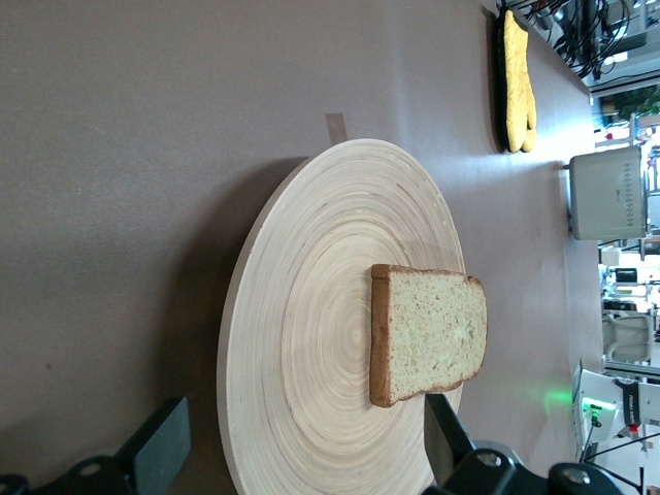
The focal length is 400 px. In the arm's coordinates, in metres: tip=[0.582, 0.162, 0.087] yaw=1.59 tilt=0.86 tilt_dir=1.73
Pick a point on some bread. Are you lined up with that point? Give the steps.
Bread: pixel (427, 332)
Going straight down, the gripper lands at: (232, 379)
Error right in the picture ≈ 0.204 m
Error up in the picture ≈ -0.006 m (as if seen from straight overhead; perspective puts the point's pixel above the landing spot)
Picture right, in the arm's axes = (cos(yaw), sin(yaw)) = (cos(1.59), sin(1.59)) = (-0.019, 1.000)
Picture up, in the arm's axes = (-sin(yaw), cos(yaw)) = (-1.000, -0.019)
Move = error right · picture right + error up · picture up = 0.204 · (-0.019, 1.000) + (-0.006) · (-1.000, -0.019) = (0.002, 0.204) m
Target = tip + move = (0.582, 0.162) + (0.002, 0.204) = (0.584, 0.366) m
Distance to move = √(0.002² + 0.204²) = 0.204 m
Lined up (within 0.02 m)? 0.204 ≥ 0.02, so no
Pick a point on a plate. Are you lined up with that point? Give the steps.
Plate: pixel (310, 340)
Going straight down, the gripper lands at: (232, 379)
Error right in the picture ≈ 0.083 m
Error up in the picture ≈ 0.003 m
Picture right, in the arm's axes = (cos(yaw), sin(yaw)) = (cos(1.59), sin(1.59)) = (-0.019, 1.000)
Picture up, in the arm's axes = (-sin(yaw), cos(yaw)) = (-1.000, -0.019)
Move = error right · picture right + error up · picture up = 0.083 · (-0.019, 1.000) + 0.003 · (-1.000, -0.019) = (-0.005, 0.083) m
Target = tip + move = (0.582, 0.162) + (-0.005, 0.083) = (0.577, 0.245) m
Distance to move = √((-0.005)² + 0.083²) = 0.083 m
Lined up (within 0.02 m)? 0.083 ≥ 0.02, so no
